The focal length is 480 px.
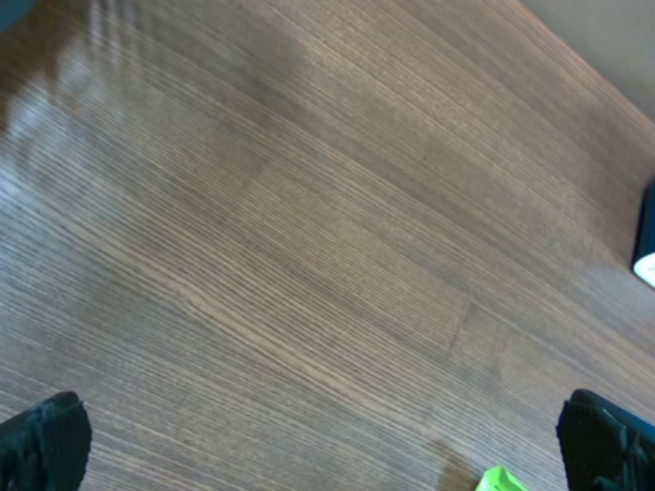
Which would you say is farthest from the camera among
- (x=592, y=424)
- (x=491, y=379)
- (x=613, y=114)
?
(x=613, y=114)

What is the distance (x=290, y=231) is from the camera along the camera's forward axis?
0.920 feet

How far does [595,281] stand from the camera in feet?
1.233

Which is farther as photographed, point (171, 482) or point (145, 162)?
point (145, 162)

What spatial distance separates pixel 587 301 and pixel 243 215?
27.4cm

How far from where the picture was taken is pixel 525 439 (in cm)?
31.2

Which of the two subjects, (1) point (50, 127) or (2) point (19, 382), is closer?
(2) point (19, 382)

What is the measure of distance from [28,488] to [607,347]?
39.2 cm

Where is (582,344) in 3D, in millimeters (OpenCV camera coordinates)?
(192, 74, 354)

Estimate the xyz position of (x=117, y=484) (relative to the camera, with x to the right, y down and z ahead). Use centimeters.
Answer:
(-9.6, 11.0, 21.5)

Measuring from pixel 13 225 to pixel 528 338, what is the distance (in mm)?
320

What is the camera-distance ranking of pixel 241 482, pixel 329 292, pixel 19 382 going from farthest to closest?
1. pixel 329 292
2. pixel 241 482
3. pixel 19 382

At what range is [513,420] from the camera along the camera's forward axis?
311 mm

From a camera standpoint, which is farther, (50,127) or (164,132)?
(164,132)

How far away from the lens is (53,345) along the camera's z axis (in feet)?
0.717

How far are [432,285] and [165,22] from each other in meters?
0.231

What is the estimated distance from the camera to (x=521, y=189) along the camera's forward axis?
36.7 cm

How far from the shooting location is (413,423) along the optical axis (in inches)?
11.10

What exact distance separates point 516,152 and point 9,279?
34.8cm

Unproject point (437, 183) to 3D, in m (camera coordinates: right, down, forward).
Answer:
(0.078, -0.044, 0.335)

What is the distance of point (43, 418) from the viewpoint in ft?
0.265

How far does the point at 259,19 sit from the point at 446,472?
0.308 metres

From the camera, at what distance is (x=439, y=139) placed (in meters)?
0.346
